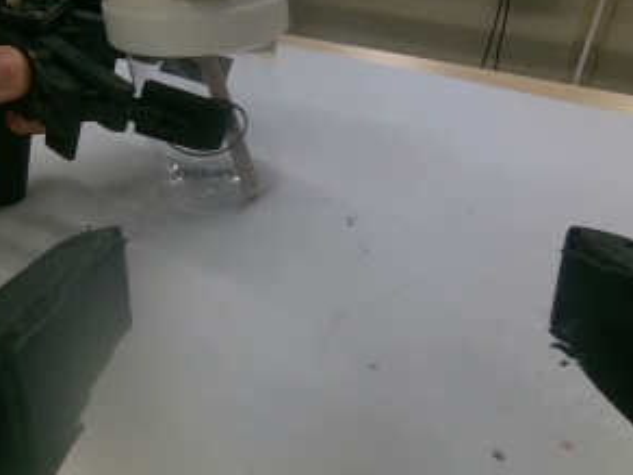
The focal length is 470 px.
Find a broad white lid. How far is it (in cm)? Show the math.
Pixel: (163, 24)
Endpoints: (102, 5), (287, 5)
Size in the image = 287 - 102 = 185 px
Physical size ~ 7.7 cm
Distance from the camera = focal length * physical size / size in the image = 470 * 7.7 / 185 = 19.6 cm
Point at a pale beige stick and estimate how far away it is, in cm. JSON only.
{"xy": [215, 79], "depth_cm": 20.2}
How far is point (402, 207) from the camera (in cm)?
24.8
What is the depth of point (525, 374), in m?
0.164
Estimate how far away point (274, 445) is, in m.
0.146
